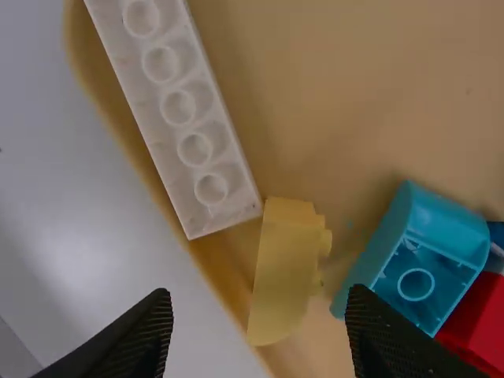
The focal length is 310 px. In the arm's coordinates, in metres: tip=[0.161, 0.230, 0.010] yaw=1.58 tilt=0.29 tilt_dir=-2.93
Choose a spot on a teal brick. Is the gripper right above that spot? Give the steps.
Teal brick: pixel (417, 260)
Going straight down, the gripper lands at: (262, 282)
Gap right in the picture: about 0.056 m
Gap up in the picture: about 0.006 m
Picture right, in the arm's axes = (cos(yaw), sin(yaw)) = (cos(1.58), sin(1.58)) = (-0.009, 1.000)
Picture up, in the arm's axes = (-sin(yaw), cos(yaw)) = (-1.000, -0.009)
Move = gap right * picture right + gap up * picture up = 0.056 * (-0.009, 1.000) + 0.006 * (-1.000, -0.009) = (-0.007, 0.056) m
New position = tip + move = (0.161, 0.230) + (-0.007, 0.056) = (0.154, 0.286) m
Distance to move = sqrt((-0.007)^2 + 0.056^2) = 0.056 m
Lined up (within 0.02 m)? 0.056 >= 0.02, so no
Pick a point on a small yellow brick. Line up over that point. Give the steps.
Small yellow brick: pixel (284, 268)
Going straight down, the gripper lands at: (262, 282)
Gap right in the picture: about 0.007 m
Gap up in the picture: about 0.005 m
Picture right, in the arm's axes = (cos(yaw), sin(yaw)) = (cos(1.58), sin(1.58)) = (-0.009, 1.000)
Picture up, in the arm's axes = (-sin(yaw), cos(yaw)) = (-1.000, -0.009)
Move = gap right * picture right + gap up * picture up = 0.007 * (-0.009, 1.000) + 0.005 * (-1.000, -0.009) = (-0.005, 0.007) m
New position = tip + move = (0.161, 0.230) + (-0.005, 0.007) = (0.156, 0.237) m
Distance to move = sqrt((-0.005)^2 + 0.007^2) = 0.009 m
Already lined up (within 0.02 m)? 0.009 < 0.02, so yes
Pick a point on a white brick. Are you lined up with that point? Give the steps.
White brick: pixel (175, 105)
Going straight down, the gripper lands at: (262, 282)
Gap right in the picture: about -0.033 m
Gap up in the picture: about 0.062 m
Picture right, in the arm's axes = (cos(yaw), sin(yaw)) = (cos(1.58), sin(1.58)) = (-0.009, 1.000)
Picture up, in the arm's axes = (-sin(yaw), cos(yaw)) = (-1.000, -0.009)
Move = gap right * picture right + gap up * picture up = -0.033 * (-0.009, 1.000) + 0.062 * (-1.000, -0.009) = (-0.062, -0.034) m
New position = tip + move = (0.161, 0.230) + (-0.062, -0.034) = (0.099, 0.196) m
Distance to move = sqrt((-0.062)^2 + (-0.034)^2) = 0.071 m
Lined up (within 0.02 m)? 0.071 >= 0.02, so no
